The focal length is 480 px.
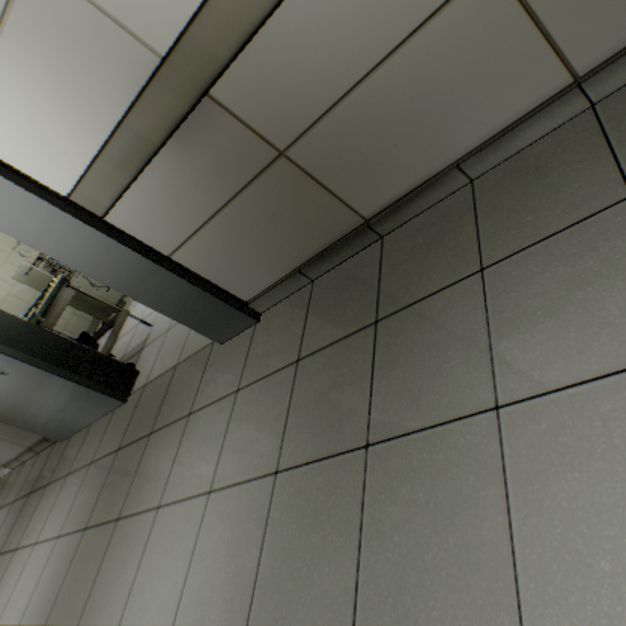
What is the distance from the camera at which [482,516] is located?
1211mm

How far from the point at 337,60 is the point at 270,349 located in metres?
1.46

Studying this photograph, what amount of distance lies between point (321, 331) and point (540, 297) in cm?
109

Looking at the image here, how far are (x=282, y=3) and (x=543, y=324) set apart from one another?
1.27 m

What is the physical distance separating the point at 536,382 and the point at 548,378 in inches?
1.4

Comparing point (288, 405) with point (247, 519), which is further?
point (288, 405)

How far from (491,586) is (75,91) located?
2093 millimetres

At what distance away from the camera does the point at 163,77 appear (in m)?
1.69

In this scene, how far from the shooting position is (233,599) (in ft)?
6.01

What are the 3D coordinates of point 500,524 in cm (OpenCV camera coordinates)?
(45, 50, 117)

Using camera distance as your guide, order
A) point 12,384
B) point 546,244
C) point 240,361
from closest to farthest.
1. point 546,244
2. point 240,361
3. point 12,384

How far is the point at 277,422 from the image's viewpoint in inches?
85.1

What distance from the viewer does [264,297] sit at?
2723mm

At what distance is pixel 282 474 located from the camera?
195cm

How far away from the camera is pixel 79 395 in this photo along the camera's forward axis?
4036 mm

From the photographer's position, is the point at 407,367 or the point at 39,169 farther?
the point at 39,169

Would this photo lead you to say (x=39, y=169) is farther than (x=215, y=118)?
Yes

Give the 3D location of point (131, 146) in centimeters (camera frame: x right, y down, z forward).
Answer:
(-73, -68, 197)

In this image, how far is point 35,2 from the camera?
5.22 feet

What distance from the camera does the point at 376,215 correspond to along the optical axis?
2125mm

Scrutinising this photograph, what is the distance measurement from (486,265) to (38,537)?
159 inches

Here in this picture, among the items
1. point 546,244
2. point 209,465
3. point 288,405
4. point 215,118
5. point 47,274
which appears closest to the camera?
point 546,244

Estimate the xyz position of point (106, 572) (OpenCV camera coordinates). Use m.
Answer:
(-1.06, 1.33, 2.78)
